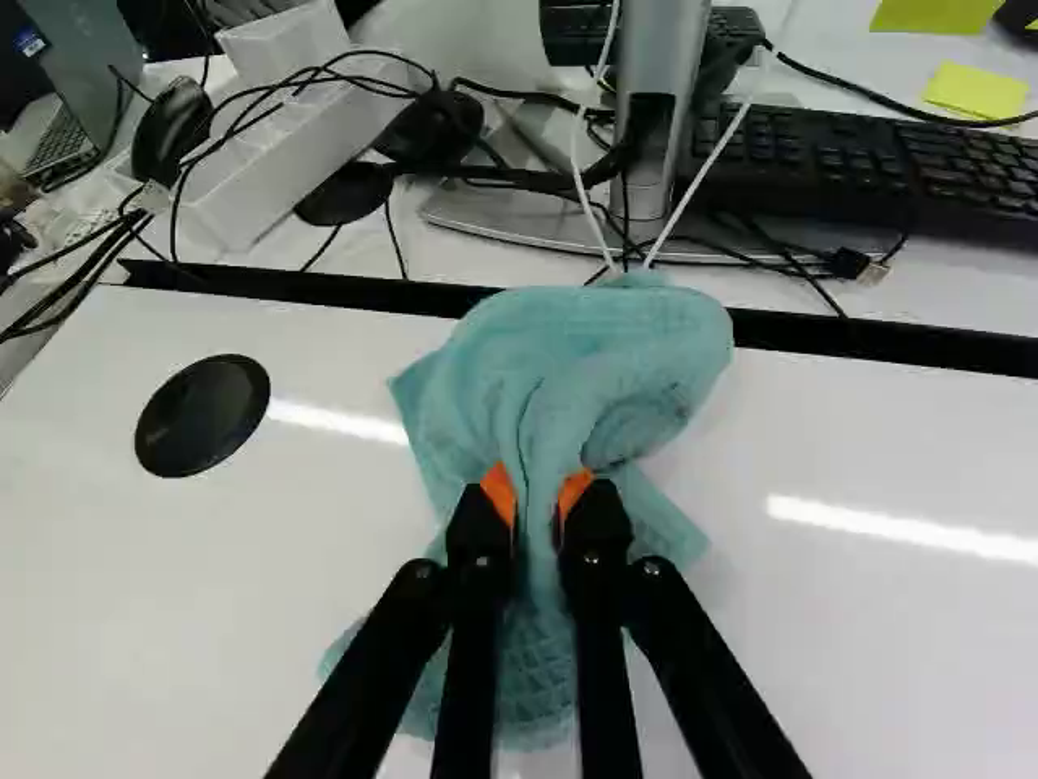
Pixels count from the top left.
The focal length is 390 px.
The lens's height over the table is 20.4 centimeters.
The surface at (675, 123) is 7.6 centimeters above the table.
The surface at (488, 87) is 2.0 centimeters above the table.
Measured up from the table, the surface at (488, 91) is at 1.9 centimeters.
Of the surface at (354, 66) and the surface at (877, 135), the surface at (354, 66) is higher.
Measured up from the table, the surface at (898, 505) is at 0.0 centimeters.
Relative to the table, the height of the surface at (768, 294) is 0.0 centimeters.
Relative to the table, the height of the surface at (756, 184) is 3.4 centimeters.
